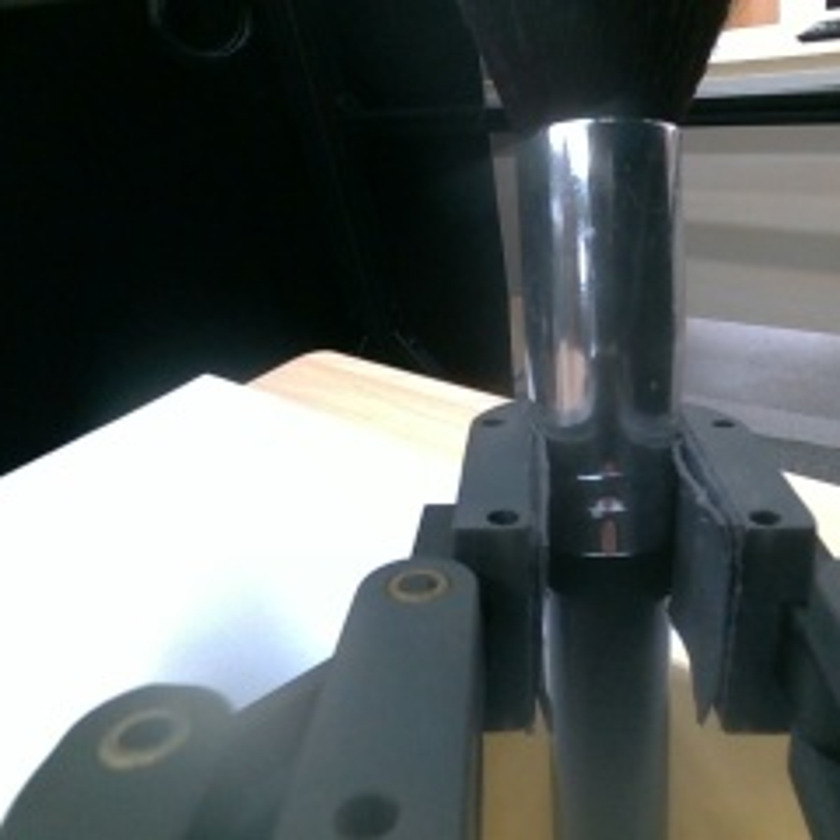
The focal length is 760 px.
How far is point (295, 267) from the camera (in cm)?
150.5
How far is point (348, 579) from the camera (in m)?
0.361
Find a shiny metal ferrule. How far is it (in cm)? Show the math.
Position in the image: (600, 166)
Edges: (596, 120), (609, 553)
Apparent size = sqrt((609 - 596)^2 + (553 - 120)^2) = 433 px
Physical size: about 4.8 cm
Distance = focal length * physical size / apparent size = 760 * 4.8 / 433 = 8.4 cm
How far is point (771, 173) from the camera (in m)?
1.329
